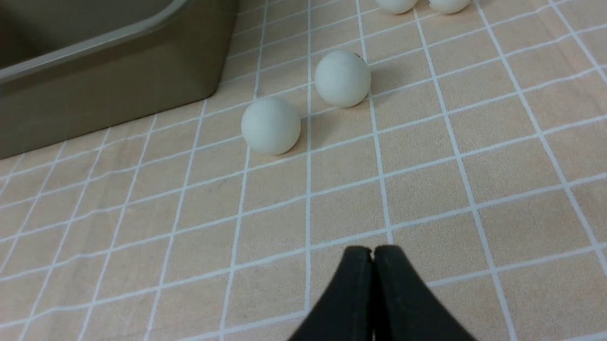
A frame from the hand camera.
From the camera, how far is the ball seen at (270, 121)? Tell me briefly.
About 0.318 m.
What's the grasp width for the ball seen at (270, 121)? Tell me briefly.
Somewhere near 0.039 m.
